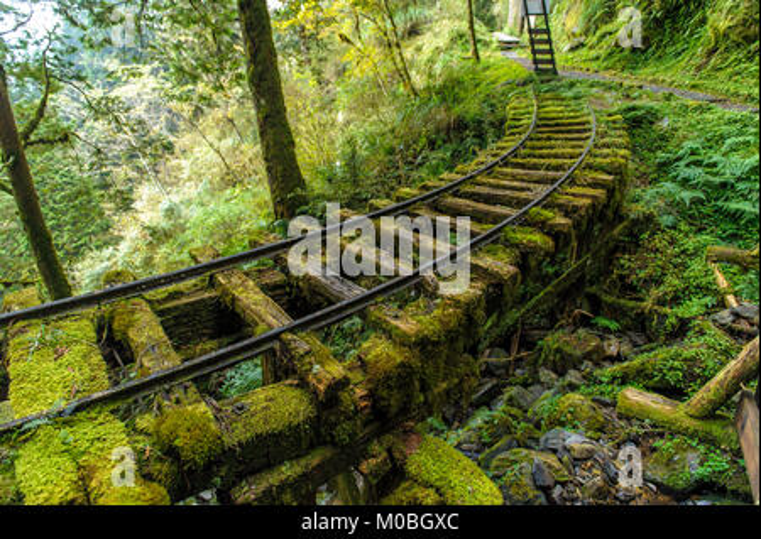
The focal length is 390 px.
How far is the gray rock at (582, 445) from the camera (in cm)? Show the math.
Edge pixels: (565, 447), (597, 447)
Physical size ≈ 23.4 cm
Apparent size = 597 - 565 = 32 px
Distance from the camera = focal length * physical size / apparent size = 390 * 23.4 / 32 = 285.2 cm
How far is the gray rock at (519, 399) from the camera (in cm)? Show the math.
Edge pixels: (502, 396), (539, 396)
Physical size ≈ 38.0 cm
Apparent size = 539 - 502 = 37 px
Distance from the camera = focal length * physical size / apparent size = 390 * 38.0 / 37 = 400.5 cm
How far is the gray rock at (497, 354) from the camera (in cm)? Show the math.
Edge pixels: (484, 354), (508, 354)
Physical size ≈ 29.7 cm
Apparent size = 508 - 484 = 24 px
Distance from the camera = focal length * physical size / apparent size = 390 * 29.7 / 24 = 482.6 cm
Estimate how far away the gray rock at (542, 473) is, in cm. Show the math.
Edge pixels: (534, 458), (551, 488)
Physical size ≈ 24.1 cm
Apparent size = sqrt((551 - 534)^2 + (488 - 458)^2) = 34 px
Distance from the camera = focal length * physical size / apparent size = 390 * 24.1 / 34 = 276.4 cm
